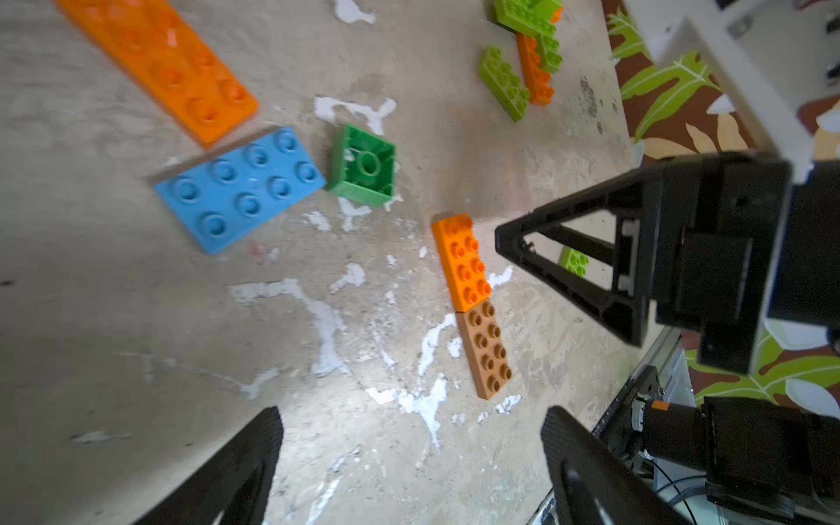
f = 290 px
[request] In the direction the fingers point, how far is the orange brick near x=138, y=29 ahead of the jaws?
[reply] Approximately 78mm.
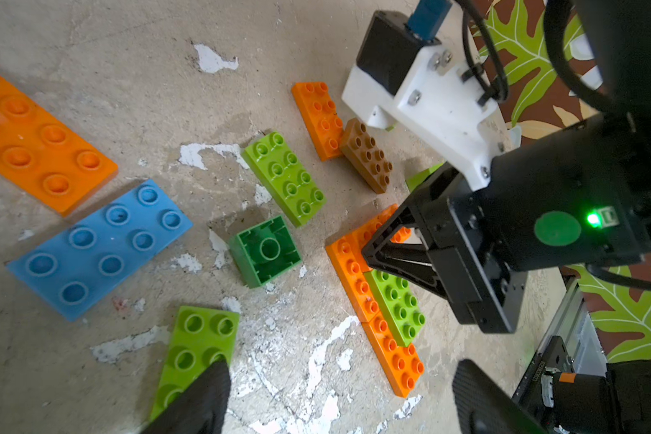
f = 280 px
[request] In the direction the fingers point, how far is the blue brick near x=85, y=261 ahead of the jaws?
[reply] Approximately 43mm.
